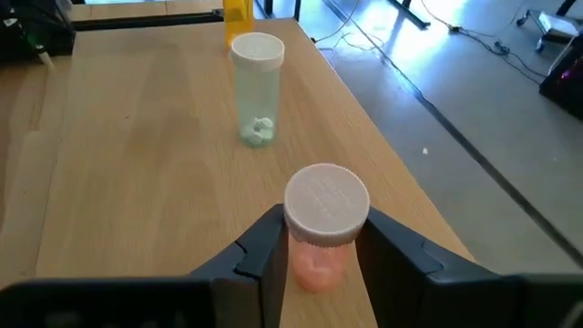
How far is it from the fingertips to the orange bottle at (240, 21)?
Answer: about 7.2 inches
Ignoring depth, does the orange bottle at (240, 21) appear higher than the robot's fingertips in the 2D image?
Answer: yes
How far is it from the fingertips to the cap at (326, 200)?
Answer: about 1.1 inches
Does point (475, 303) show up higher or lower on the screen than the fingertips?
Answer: lower
